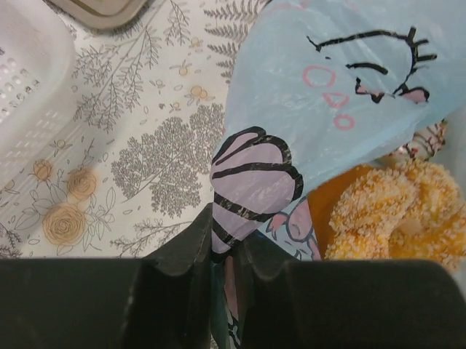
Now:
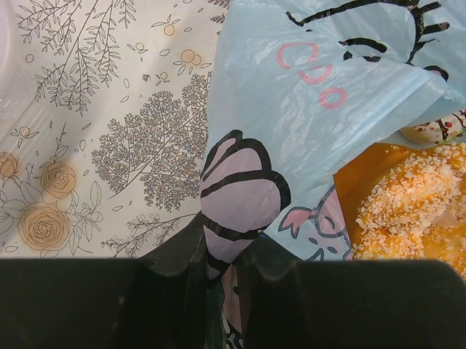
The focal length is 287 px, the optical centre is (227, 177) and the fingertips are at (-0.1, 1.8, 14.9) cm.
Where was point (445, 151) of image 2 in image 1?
[403, 166]
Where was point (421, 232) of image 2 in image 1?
[388, 235]
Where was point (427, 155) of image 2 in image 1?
[388, 169]
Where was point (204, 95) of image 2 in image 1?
[207, 121]
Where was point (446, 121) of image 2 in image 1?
[412, 147]
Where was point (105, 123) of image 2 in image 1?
[126, 140]
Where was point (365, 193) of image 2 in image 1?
[336, 200]
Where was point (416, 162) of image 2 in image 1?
[376, 173]
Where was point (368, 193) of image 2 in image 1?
[338, 199]
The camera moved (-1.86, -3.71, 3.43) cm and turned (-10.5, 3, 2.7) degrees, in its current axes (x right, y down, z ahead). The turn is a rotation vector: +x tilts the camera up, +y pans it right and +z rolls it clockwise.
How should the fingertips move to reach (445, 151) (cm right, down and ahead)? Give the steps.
In image 1: (403, 166)
Lens distortion: small
Corrected for the turn = (403, 166) rotated by (10.5, -3, -2.7) degrees = (385, 106)
Disparity in x = 385 - 445 = -60 px
Pixels from centre = 385 - 227 = 158 px
Depth = (focal length × move right - pixels from centre × move ahead) / disparity = (287 × (-1.86) - 158 × 3.43) / (-60) = (-533.82 - 541.94) / (-60) = -1075.76 / (-60) = 17.9 cm
Right of the camera ≈ 13.9 cm
Down from the camera ≈ -1.6 cm
Offset = (right, down, depth) - fingertips = (13.9, -1.6, 17.9) - (-0.1, 1.8, 14.9) = (14.0, -3.4, 3.0) cm
Is that point where the fingertips would close? no
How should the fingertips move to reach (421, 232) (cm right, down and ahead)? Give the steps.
In image 1: (388, 235)
Lens distortion: small
Corrected for the turn = (388, 235) rotated by (10.5, -3, -2.7) degrees = (367, 174)
Disparity in y = 174 - 232 = -58 px
Pixels from centre = 174 - 177 = -3 px
Depth = (focal length × move down - pixels from centre × move ahead) / disparity = (287 × (-3.71) - (-3) × 3.43) / (-58) = (-1064.77 - (-10.29)) / (-58) = -1054.48 / (-58) = 18.2 cm
Right of the camera ≈ 12.6 cm
Down from the camera ≈ 3.5 cm
Offset = (right, down, depth) - fingertips = (12.6, 3.5, 18.2) - (-0.1, 1.8, 14.9) = (12.7, 1.7, 3.3) cm
Is that point where the fingertips would close? no
